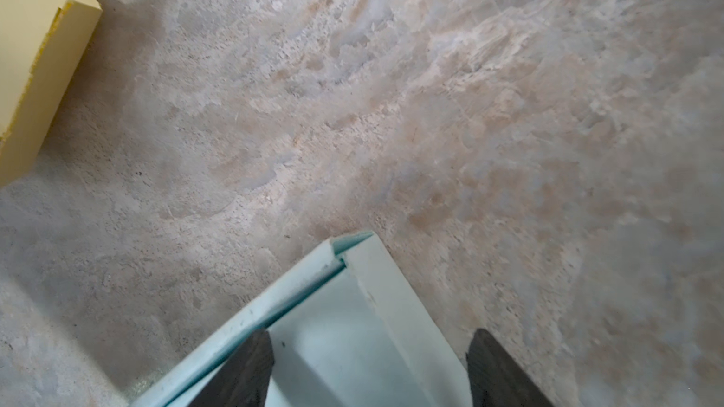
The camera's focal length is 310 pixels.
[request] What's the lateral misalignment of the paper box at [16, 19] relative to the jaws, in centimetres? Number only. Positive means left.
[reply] 22.5
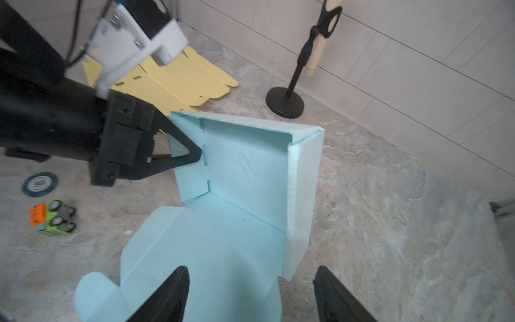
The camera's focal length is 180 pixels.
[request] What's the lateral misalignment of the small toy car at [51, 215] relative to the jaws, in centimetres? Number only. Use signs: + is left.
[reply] 26.0
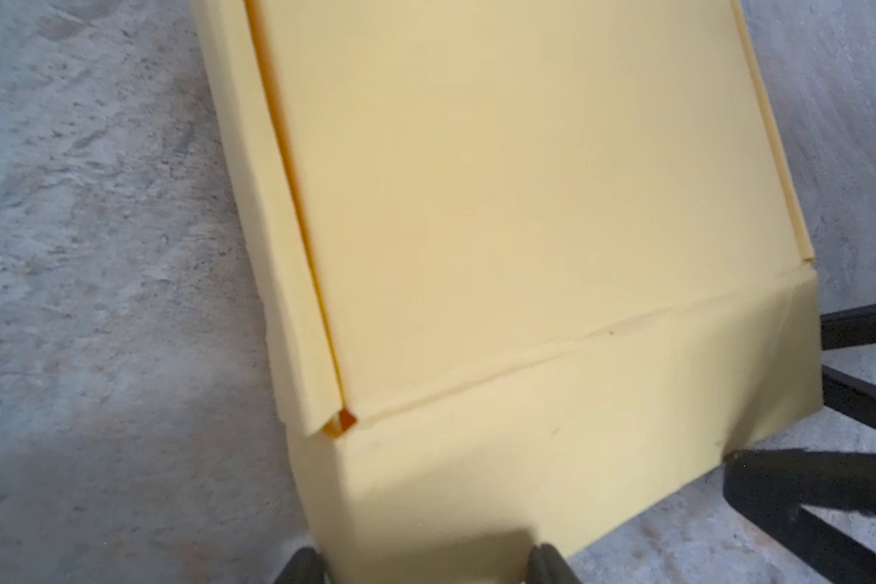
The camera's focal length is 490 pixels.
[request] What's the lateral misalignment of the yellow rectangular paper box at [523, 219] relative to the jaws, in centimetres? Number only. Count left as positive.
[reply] -2.2
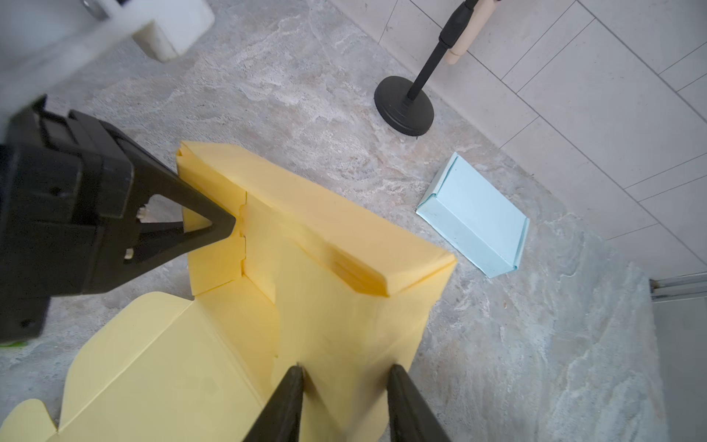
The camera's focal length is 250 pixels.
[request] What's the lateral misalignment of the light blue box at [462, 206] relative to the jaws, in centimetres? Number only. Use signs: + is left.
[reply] -17.8
